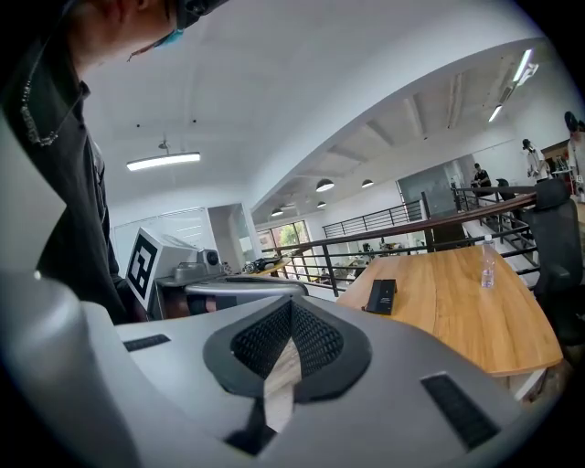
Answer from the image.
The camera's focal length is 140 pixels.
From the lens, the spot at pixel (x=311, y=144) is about 1.6 m away.
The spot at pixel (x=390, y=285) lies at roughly 0.6 m from the camera.
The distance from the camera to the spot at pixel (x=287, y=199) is 6.8 m.
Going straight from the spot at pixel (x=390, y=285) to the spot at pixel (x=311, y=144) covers 1.7 m.
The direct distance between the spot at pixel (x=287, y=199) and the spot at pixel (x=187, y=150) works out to 4.9 m.
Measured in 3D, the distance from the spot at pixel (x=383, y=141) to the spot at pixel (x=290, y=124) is 4.6 m.
